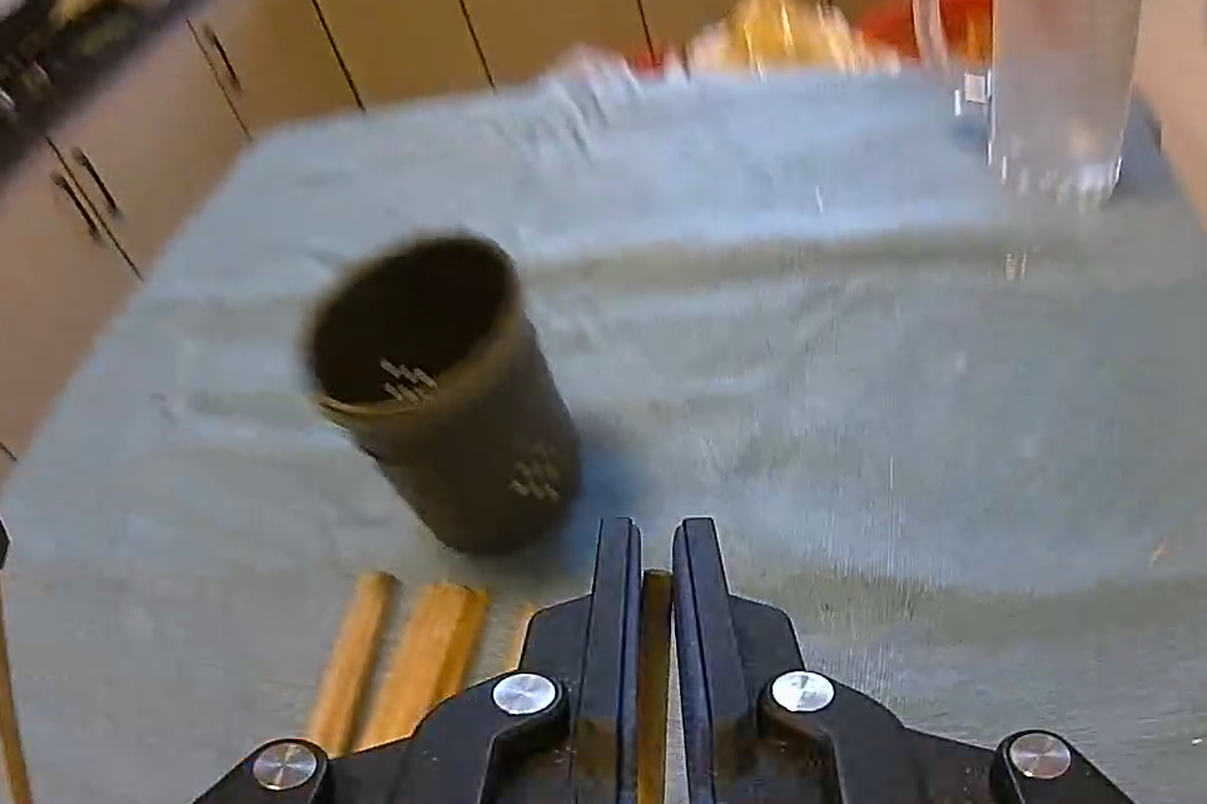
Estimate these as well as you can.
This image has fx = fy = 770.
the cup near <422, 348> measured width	7 centimetres
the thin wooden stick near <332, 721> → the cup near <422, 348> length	15 centimetres
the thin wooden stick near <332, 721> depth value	25 centimetres
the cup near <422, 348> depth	29 centimetres
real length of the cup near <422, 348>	12 centimetres
